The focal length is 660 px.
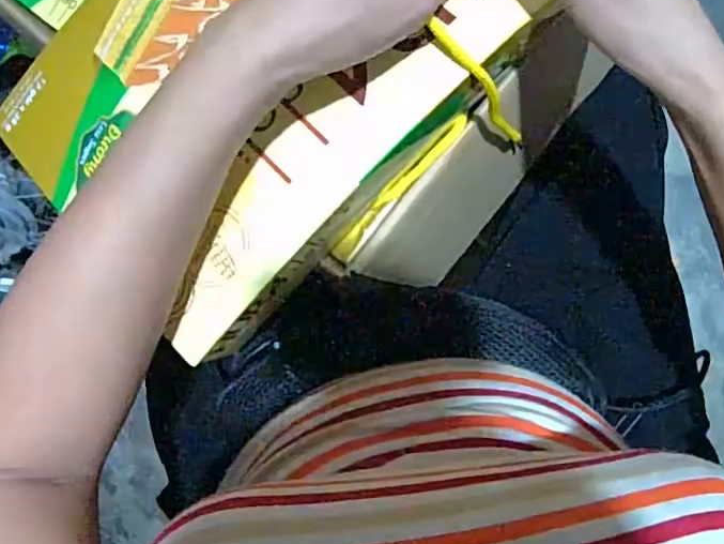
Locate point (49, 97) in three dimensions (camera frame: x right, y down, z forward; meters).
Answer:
(-0.185, -0.104, 0.348)

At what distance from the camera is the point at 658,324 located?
1.444 feet

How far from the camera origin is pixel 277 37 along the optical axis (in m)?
0.248

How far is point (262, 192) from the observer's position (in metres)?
0.326

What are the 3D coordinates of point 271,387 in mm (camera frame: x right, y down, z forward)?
(-62, 77, 439)

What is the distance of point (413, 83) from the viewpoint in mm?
310

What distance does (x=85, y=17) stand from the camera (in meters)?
0.344

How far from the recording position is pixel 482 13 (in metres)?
0.306

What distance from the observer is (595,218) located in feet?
1.514

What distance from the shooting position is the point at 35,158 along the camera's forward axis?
34.9 cm

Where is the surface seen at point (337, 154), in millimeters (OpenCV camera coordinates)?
(-12, -57, 318)

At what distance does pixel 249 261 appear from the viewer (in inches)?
12.81
